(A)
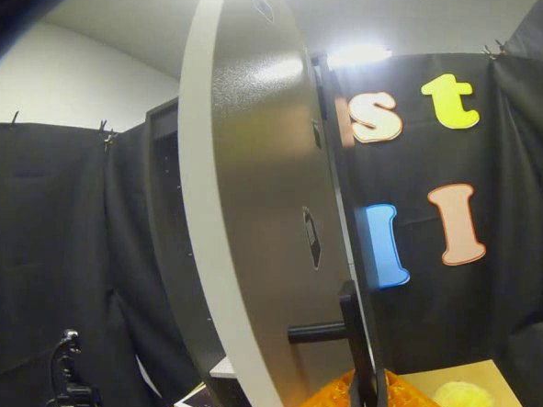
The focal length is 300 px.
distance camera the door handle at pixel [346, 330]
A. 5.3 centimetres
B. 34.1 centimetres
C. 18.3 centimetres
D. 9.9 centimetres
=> D
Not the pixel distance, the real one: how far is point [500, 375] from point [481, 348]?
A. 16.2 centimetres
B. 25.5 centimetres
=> A
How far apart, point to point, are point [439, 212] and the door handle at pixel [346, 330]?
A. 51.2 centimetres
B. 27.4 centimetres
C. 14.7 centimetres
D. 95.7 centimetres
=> A
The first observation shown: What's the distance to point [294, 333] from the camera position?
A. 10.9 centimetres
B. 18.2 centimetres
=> A
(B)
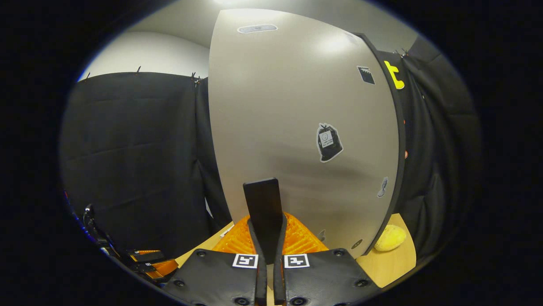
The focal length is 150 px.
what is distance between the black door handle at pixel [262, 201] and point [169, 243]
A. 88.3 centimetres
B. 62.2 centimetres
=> A
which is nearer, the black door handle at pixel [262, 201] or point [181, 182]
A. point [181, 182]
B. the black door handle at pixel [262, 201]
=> B
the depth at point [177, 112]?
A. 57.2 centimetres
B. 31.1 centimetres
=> A
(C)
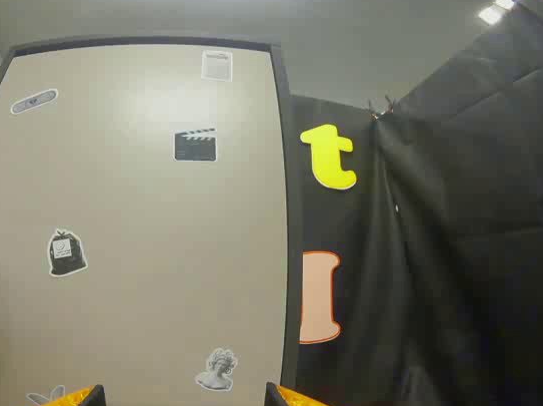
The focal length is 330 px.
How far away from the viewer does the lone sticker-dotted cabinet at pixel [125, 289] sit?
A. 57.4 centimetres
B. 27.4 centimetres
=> B
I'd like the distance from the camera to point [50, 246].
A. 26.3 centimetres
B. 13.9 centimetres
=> A
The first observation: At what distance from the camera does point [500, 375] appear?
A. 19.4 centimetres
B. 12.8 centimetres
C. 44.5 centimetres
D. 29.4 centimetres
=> D
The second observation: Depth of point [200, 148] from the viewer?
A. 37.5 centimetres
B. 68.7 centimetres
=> B
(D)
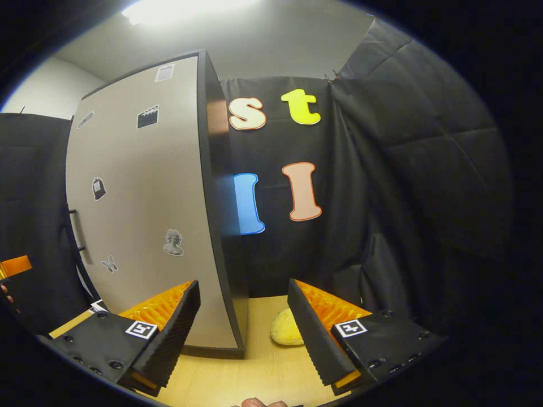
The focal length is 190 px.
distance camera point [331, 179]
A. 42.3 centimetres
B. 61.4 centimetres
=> B
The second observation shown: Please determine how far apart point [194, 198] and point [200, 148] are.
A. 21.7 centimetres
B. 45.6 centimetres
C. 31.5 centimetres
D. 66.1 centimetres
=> C
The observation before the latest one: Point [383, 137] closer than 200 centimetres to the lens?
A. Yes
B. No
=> A
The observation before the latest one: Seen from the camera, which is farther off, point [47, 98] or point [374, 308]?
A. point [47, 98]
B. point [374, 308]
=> B
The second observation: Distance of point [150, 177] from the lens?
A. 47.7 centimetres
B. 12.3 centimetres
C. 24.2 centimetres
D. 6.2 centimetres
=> A
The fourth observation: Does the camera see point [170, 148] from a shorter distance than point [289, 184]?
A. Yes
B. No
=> A
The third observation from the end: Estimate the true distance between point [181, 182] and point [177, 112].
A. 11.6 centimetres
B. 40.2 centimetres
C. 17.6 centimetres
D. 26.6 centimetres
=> B
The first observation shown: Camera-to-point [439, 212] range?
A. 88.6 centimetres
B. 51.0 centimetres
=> B
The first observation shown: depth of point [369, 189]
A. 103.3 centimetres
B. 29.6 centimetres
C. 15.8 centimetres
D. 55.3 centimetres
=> D
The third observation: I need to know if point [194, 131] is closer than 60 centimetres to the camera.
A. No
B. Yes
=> B
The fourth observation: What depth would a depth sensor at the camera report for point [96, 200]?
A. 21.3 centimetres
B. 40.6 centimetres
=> A
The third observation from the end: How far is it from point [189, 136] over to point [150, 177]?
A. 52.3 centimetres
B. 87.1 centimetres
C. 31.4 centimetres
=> C
